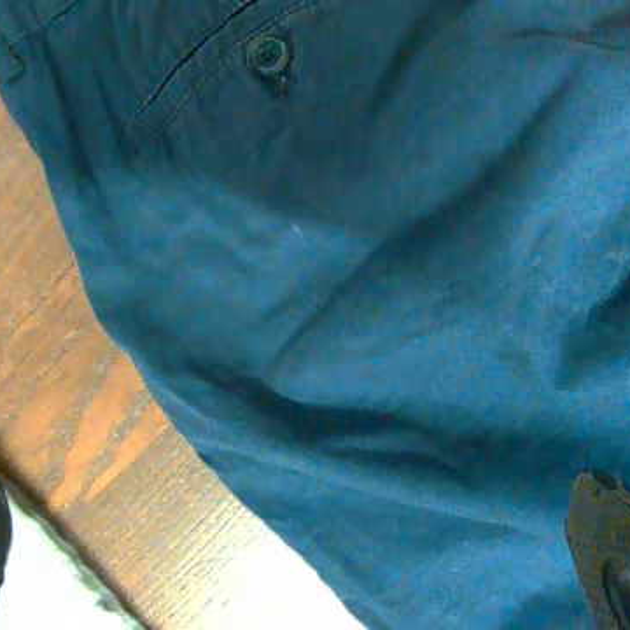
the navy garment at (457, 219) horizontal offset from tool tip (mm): 55 right
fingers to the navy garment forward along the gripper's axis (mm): 106
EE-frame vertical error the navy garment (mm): 23 up
